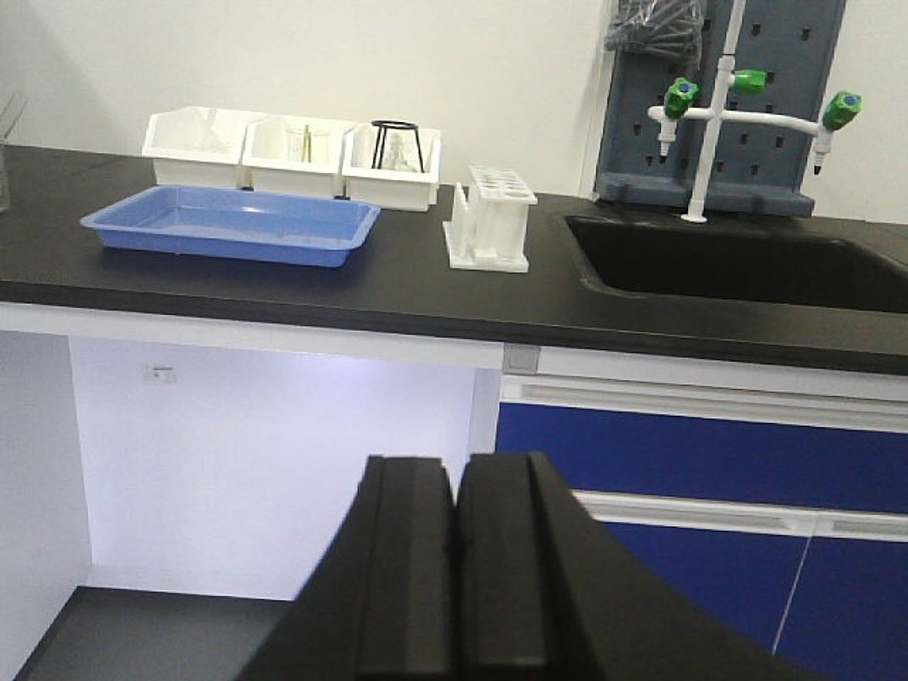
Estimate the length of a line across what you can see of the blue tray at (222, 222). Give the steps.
True size ≈ 32.9 cm
Endpoints: (96, 211), (365, 235)
Size in the image = √((365 - 96)² + (235 - 211)²) = 270 px
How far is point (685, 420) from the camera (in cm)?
79.0
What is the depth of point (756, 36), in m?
1.291
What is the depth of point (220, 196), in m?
1.033
